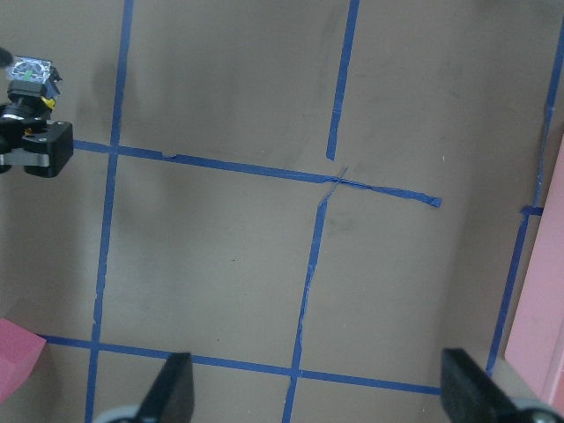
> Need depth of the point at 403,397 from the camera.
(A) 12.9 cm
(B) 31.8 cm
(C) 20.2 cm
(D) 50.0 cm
(D)
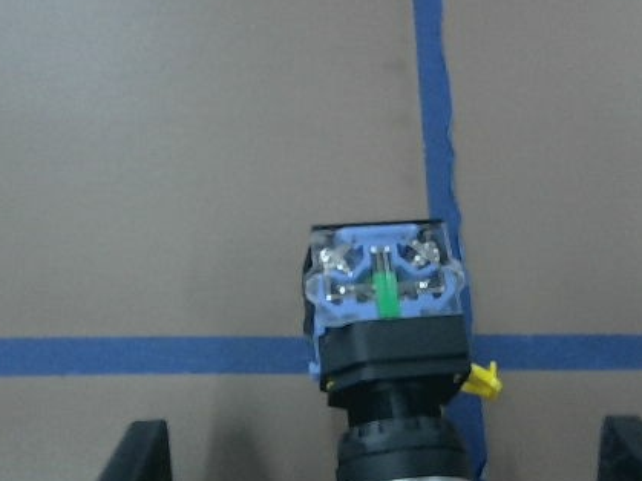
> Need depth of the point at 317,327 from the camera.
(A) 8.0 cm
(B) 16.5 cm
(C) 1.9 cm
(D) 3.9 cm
(B)
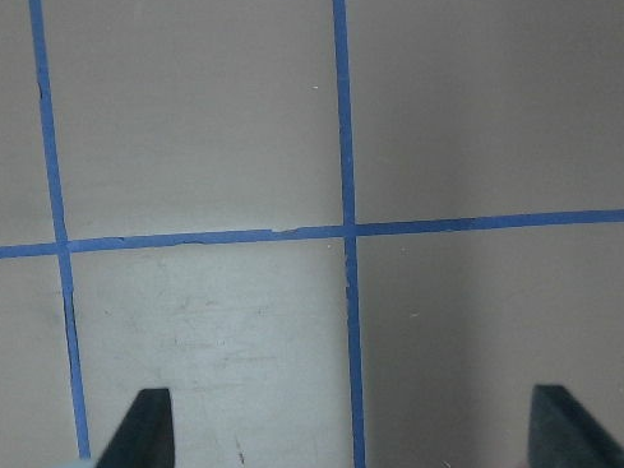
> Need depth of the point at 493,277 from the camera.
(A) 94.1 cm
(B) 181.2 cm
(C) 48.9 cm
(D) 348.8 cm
(C)
